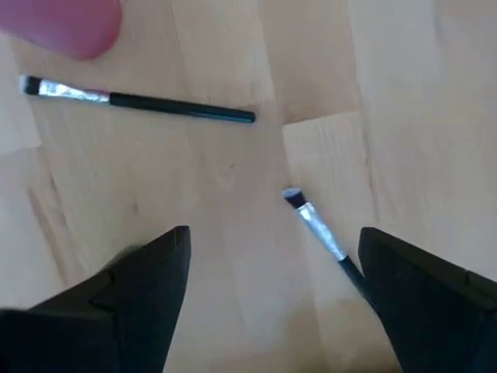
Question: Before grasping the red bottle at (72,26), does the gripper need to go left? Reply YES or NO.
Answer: YES

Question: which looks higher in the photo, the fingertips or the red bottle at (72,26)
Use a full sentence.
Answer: In the photo, the red bottle at (72,26) appears higher than the fingertips.

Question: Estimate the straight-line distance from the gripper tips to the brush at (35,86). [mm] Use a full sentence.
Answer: Right now, the brush at (35,86) is 171 millimetres from the gripper tips.

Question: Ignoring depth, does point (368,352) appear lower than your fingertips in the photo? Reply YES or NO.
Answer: YES.

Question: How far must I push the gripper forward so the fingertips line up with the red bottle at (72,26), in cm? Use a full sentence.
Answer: For the fingertips to be even with the red bottle at (72,26), the arm must advance 6.7 centimetres.

